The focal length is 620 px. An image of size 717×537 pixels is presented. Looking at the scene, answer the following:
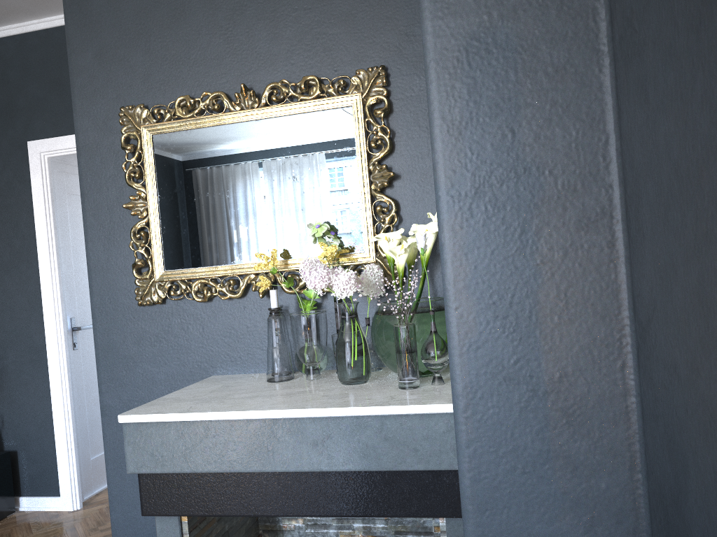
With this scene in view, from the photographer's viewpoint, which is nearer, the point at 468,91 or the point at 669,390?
the point at 669,390

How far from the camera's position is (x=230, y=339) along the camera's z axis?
7.69ft

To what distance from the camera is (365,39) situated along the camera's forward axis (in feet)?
7.19

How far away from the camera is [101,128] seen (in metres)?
2.44

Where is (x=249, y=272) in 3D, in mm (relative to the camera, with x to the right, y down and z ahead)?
(-400, -22, 2279)

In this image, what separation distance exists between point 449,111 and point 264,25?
1.47 metres

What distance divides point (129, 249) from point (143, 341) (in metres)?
0.36

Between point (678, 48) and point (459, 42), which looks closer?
point (678, 48)

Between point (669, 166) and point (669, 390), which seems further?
point (669, 390)

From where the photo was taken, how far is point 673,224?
2.39ft

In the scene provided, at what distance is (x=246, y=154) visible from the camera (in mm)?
2283

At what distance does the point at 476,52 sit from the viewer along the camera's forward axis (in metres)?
1.04

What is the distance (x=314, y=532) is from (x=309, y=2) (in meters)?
1.92

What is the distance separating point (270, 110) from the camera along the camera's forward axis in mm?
2243

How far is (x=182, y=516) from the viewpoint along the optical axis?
1.76 metres

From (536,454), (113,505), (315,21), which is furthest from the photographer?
(113,505)

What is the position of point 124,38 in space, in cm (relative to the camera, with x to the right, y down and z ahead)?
(-90, -93, 240)

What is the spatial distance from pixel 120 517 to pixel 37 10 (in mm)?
2930

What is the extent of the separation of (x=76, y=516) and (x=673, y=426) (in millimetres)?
3782

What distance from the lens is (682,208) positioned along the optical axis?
688 mm

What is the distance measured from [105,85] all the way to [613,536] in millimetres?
2312

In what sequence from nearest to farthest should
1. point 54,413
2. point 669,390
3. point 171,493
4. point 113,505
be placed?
point 669,390 → point 171,493 → point 113,505 → point 54,413

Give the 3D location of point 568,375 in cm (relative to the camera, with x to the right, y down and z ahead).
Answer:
(35, 16, 103)
